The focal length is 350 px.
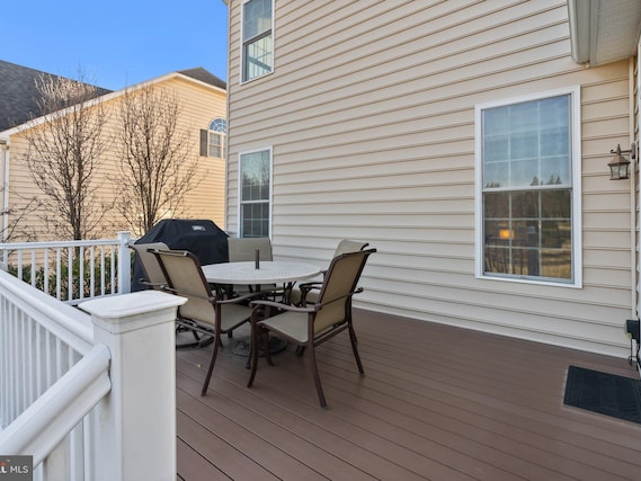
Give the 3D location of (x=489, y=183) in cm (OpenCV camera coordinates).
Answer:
(181, -62, 381)

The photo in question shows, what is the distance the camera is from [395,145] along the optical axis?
458 cm

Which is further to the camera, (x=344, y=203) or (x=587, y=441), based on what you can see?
(x=344, y=203)

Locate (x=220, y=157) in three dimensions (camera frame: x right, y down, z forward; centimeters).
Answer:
(-339, -281, 1185)

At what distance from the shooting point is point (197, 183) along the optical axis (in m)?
10.7

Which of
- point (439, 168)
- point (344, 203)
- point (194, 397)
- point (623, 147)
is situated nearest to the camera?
point (194, 397)

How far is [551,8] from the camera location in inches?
135

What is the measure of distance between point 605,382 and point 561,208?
1545mm

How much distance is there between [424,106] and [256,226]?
3.57 meters

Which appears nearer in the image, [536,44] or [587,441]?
[587,441]

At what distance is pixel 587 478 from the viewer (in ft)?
5.58

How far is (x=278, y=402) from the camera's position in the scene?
2402 mm

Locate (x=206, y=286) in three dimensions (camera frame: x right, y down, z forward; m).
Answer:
(-0.84, 0.34, 2.60)

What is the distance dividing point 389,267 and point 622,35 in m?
3.04

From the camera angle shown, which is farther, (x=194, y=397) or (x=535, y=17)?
(x=535, y=17)

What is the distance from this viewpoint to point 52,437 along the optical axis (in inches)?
35.4

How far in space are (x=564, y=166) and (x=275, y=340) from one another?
3.29m

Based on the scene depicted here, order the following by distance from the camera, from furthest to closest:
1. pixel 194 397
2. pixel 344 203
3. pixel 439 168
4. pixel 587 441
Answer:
pixel 344 203 > pixel 439 168 > pixel 194 397 > pixel 587 441

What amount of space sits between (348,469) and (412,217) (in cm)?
319

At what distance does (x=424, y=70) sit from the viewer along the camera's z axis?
4.32m

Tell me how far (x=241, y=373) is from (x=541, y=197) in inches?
128

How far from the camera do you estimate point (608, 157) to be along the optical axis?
10.4ft

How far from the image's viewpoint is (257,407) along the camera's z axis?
234 cm
